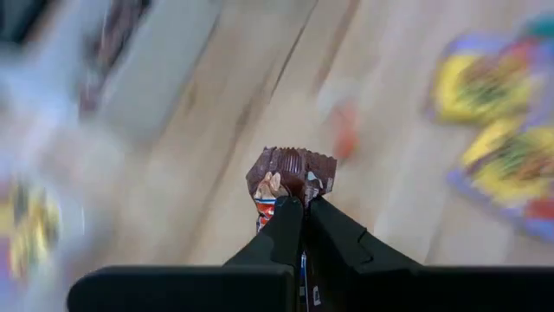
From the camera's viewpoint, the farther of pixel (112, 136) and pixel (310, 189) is pixel (112, 136).
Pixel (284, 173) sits 4.2 in from the camera.
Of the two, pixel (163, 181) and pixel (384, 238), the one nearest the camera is pixel (384, 238).
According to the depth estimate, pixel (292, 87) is 10.8 in from the camera.
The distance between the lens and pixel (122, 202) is 11.2 in.
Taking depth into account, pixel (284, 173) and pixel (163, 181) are 8.3 in apart.
